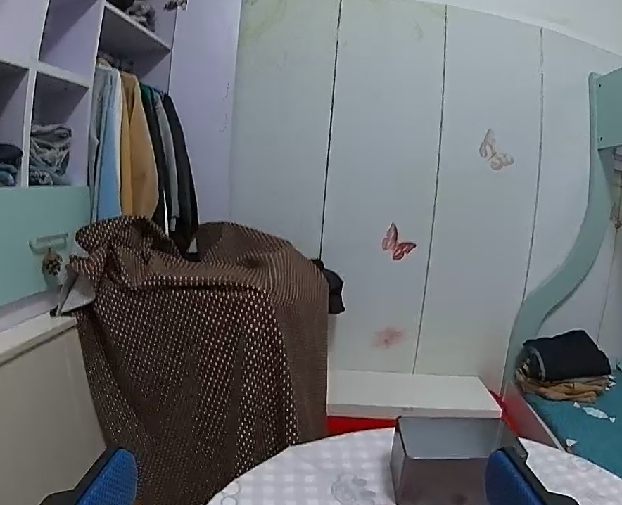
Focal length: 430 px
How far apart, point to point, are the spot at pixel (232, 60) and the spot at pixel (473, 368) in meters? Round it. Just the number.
1.5
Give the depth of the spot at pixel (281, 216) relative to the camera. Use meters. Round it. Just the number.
1.6
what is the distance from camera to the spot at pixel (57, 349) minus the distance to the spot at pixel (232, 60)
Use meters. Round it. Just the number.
-0.7
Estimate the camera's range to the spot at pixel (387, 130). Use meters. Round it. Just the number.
1.5
